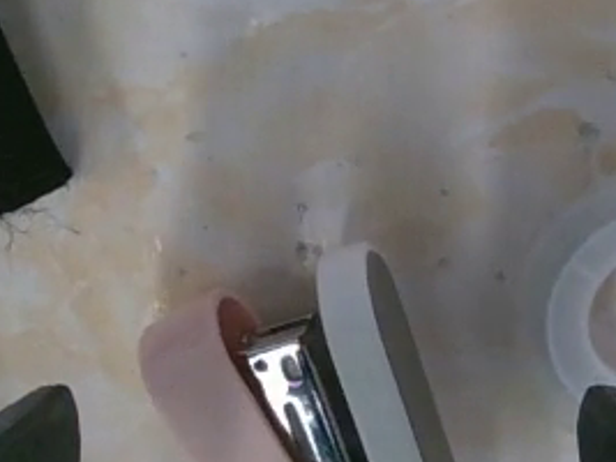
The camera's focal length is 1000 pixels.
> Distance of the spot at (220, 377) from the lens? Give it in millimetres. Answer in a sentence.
Along the camera's viewing axis, the spot at (220, 377) is 159 mm out.
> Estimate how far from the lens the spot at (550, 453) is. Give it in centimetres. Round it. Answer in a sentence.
The spot at (550, 453) sits 18 cm from the camera.
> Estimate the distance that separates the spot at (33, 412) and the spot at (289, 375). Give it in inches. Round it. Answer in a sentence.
Between the spot at (33, 412) and the spot at (289, 375), the distance is 2 in.
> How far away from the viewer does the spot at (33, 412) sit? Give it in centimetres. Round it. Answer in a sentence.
The spot at (33, 412) sits 13 cm from the camera.
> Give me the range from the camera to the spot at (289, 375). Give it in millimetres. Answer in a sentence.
The z-distance from the camera to the spot at (289, 375) is 159 mm.
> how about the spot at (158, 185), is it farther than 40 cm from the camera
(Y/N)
N
